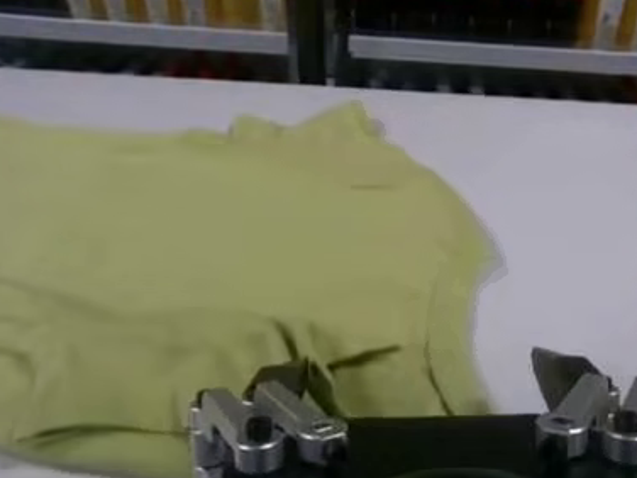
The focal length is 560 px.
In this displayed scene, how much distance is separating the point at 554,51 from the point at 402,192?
750 mm

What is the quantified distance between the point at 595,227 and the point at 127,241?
11.81 inches

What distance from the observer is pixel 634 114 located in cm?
52.6

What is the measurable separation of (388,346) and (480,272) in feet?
0.280

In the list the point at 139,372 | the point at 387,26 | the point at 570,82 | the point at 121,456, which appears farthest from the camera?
the point at 570,82

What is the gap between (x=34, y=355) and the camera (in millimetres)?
281

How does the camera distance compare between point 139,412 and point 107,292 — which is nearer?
point 139,412

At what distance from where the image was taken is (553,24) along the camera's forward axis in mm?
986

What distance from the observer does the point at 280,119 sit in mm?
524

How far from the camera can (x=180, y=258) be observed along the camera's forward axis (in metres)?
0.345

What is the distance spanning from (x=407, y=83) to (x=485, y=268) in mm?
993

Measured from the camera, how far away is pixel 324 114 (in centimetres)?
49.9

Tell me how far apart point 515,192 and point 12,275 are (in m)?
0.322

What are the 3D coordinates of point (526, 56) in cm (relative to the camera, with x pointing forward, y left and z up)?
(98.6, -38.0, 33.5)

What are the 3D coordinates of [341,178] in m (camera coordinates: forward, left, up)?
(0.417, -0.018, 0.044)

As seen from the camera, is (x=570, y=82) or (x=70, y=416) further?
(x=570, y=82)

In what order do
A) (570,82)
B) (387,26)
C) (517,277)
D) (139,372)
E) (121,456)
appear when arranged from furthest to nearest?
1. (570,82)
2. (387,26)
3. (517,277)
4. (139,372)
5. (121,456)

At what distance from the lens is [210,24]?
1097 millimetres

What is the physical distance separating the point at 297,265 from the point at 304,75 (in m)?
0.742

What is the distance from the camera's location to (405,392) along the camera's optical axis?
9.66 inches

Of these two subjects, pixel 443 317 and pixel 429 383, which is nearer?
pixel 429 383

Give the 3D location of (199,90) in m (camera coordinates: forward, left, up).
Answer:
(0.580, 0.114, 0.146)

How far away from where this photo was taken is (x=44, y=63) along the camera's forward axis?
1.376 m
